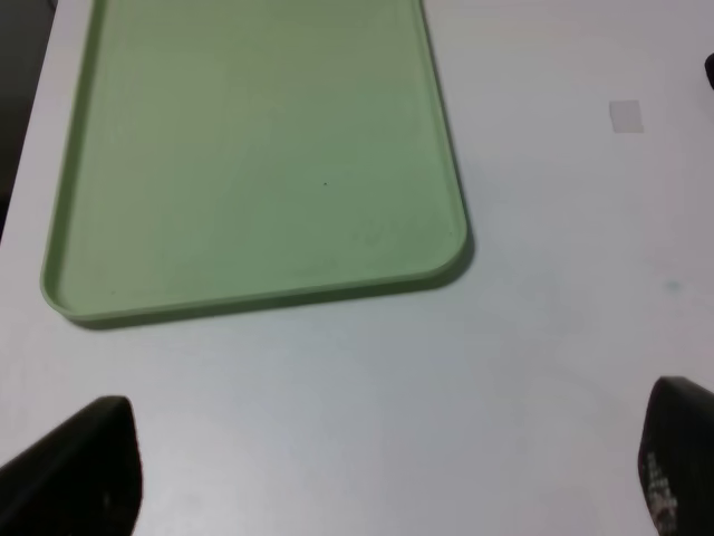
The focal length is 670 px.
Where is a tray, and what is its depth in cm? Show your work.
Position in the image: (259, 151)
Opposite edges: (64, 161), (452, 161)
Apparent size = 452 - 64 = 388 px
Physical size ≈ 25.7 cm
Depth = focal length · physical size / apparent size = 670 · 25.7 / 388 = 44.4 cm
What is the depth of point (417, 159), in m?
0.441
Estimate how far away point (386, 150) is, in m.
0.446
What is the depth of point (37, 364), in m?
0.391
